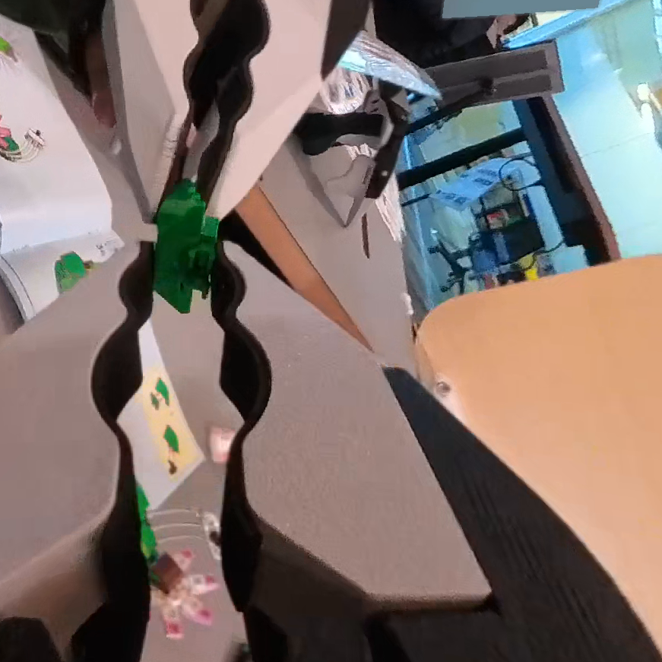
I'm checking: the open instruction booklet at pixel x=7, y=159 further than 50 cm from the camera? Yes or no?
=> no
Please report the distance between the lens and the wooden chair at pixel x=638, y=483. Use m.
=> approx. 0.544 m
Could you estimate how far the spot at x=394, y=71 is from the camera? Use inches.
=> approx. 24.0 in
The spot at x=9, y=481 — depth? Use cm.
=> approx. 7.0 cm
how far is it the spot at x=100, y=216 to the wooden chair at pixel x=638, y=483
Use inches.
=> approx. 17.9 in
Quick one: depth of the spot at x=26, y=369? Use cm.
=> approx. 8.7 cm
